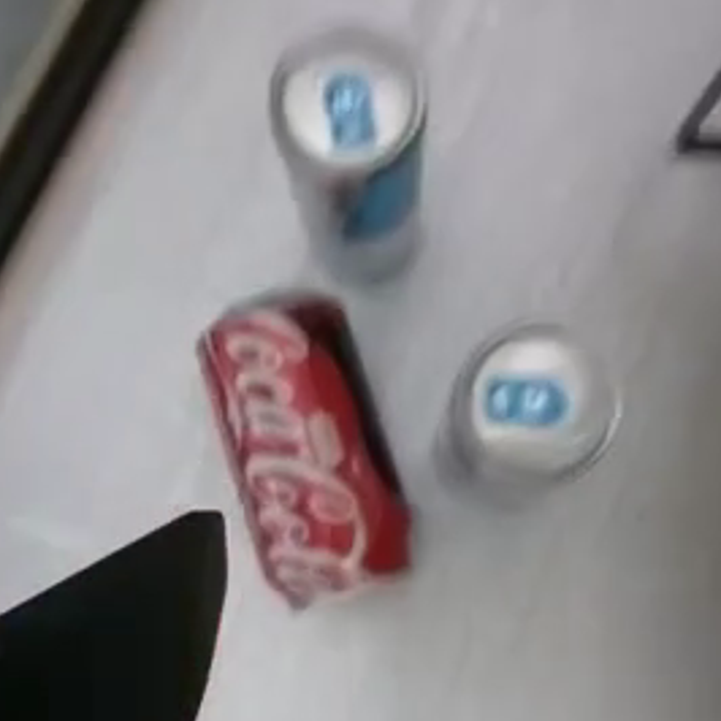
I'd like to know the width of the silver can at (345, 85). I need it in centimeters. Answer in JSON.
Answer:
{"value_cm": 4.6}
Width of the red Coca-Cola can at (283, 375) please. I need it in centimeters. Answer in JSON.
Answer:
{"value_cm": 6.1}
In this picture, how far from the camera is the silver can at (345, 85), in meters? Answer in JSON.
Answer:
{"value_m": 0.285}
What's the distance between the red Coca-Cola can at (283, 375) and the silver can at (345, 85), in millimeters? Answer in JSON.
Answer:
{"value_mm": 112}
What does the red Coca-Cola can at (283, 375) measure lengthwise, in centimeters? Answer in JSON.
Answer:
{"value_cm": 12.0}
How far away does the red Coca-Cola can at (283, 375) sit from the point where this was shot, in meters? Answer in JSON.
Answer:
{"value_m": 0.340}
